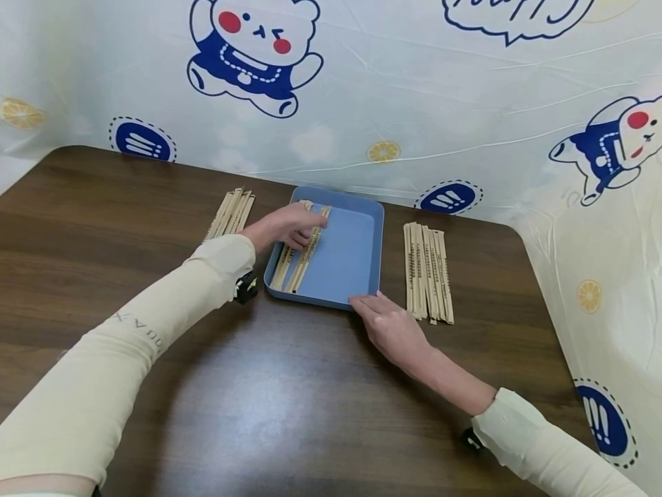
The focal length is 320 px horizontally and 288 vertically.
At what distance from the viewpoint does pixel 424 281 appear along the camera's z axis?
23.49 inches

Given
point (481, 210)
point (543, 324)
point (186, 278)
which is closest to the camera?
point (186, 278)

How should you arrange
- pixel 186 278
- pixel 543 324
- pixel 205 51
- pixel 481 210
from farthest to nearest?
pixel 481 210
pixel 543 324
pixel 205 51
pixel 186 278

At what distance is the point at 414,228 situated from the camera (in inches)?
26.66

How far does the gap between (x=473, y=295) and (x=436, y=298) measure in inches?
2.98

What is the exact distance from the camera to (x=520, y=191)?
2.196 feet

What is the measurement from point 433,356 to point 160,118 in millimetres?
644

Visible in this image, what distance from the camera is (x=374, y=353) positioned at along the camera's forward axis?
501mm

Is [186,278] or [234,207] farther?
[234,207]

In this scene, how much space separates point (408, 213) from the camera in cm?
73.6

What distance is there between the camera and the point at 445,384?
402 mm

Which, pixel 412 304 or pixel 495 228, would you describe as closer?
pixel 412 304

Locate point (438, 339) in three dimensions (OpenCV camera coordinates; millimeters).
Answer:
(179, 169, 533)

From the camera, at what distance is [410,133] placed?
559 millimetres

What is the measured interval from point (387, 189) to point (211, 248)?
1.437ft

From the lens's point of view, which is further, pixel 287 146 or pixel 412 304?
pixel 287 146

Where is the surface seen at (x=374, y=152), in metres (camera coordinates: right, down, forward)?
(0.083, -0.201, 0.606)

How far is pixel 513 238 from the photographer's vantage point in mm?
736

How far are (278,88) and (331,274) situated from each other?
1.143 ft

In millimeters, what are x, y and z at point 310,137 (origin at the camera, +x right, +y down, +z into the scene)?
(-36, -225, 594)

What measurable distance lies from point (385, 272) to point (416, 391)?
22.7 cm

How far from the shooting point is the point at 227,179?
70.0 centimetres

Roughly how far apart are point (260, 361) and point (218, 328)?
82 millimetres
